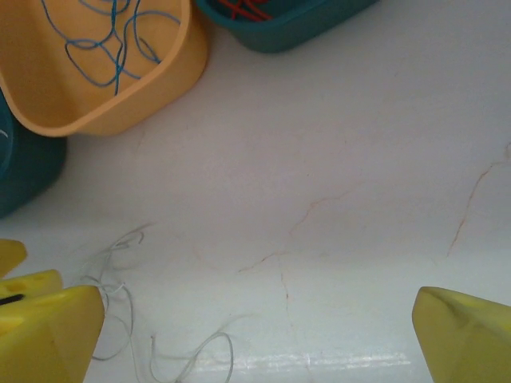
[request] If the gripper is at the image centre, which way, right or left, must it move in the image to get away from the yellow bin at x=50, y=97?
[reply] right
[request] Which way should the dark teal bin at x=33, y=159 slide to reach the farther side edge of the photo, left or right?
[reply] right
